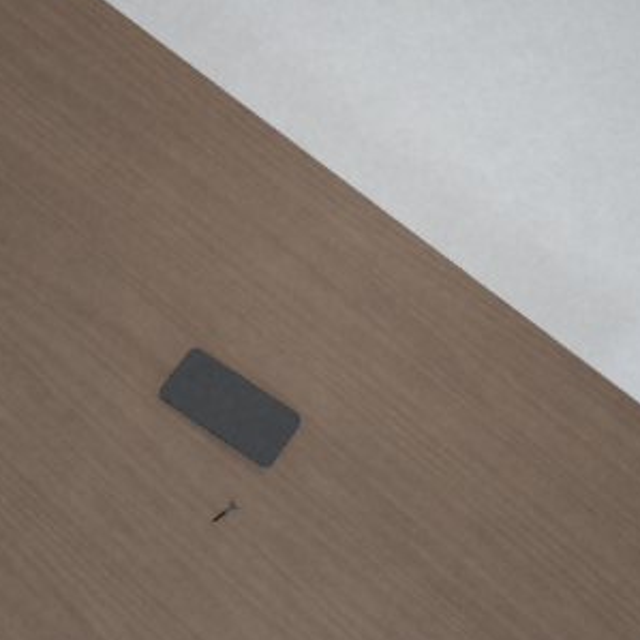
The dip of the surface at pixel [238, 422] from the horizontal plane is 0 degrees.
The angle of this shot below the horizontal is 65 degrees.
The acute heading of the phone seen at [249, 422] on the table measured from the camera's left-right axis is 33 degrees.
